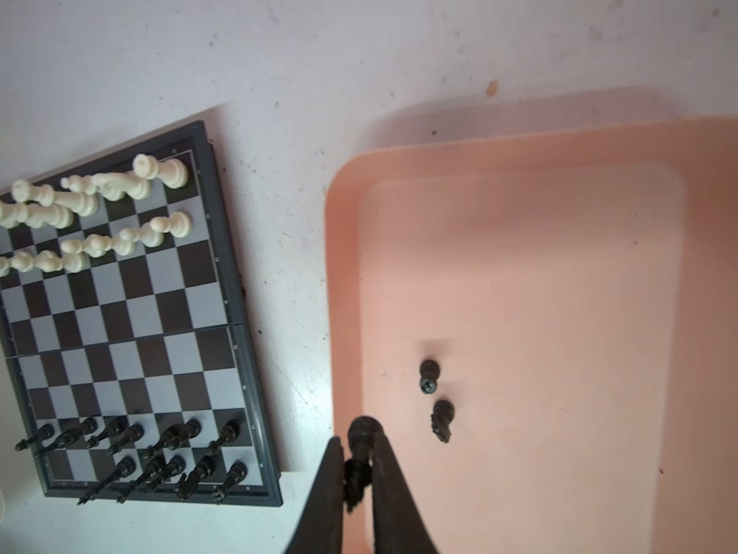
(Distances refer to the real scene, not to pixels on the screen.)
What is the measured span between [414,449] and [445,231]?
0.135 meters

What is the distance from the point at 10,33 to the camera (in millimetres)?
243

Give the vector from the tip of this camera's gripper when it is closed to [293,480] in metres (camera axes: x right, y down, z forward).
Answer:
(-0.053, 0.096, 0.142)

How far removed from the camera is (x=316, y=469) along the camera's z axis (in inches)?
9.06

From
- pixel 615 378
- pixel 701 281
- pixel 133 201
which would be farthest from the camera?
pixel 133 201

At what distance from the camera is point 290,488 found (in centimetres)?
23.7

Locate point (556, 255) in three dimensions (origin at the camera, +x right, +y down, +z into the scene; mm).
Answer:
(103, -11, 176)

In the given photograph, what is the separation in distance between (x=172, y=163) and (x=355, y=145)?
0.117 metres

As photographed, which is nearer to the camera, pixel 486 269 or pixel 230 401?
pixel 486 269

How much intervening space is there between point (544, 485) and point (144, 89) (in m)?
0.370

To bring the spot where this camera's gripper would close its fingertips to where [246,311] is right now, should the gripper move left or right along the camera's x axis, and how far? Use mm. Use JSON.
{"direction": "left", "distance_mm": 78}

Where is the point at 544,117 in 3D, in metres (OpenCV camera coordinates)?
(0.094, -0.081, 0.171)

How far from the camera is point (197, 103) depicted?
0.214 metres

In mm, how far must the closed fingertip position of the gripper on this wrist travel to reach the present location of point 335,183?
116

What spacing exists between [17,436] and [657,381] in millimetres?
506

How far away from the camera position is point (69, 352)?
0.243 meters

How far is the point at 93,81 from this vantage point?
231 millimetres

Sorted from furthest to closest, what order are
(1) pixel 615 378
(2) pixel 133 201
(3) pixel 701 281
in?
(2) pixel 133 201 > (1) pixel 615 378 > (3) pixel 701 281

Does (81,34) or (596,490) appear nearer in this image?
(596,490)

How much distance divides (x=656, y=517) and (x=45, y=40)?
20.51 inches

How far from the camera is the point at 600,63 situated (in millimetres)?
163

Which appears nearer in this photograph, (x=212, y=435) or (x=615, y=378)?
(x=615, y=378)

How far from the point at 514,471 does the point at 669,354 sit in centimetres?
10.4

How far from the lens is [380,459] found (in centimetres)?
8.1

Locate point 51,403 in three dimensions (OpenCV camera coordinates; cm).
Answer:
(-27.6, 10.3, 25.7)

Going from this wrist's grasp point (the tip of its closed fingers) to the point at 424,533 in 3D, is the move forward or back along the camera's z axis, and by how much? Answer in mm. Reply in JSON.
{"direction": "back", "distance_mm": 34}

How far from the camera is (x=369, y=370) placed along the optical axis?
0.208 meters
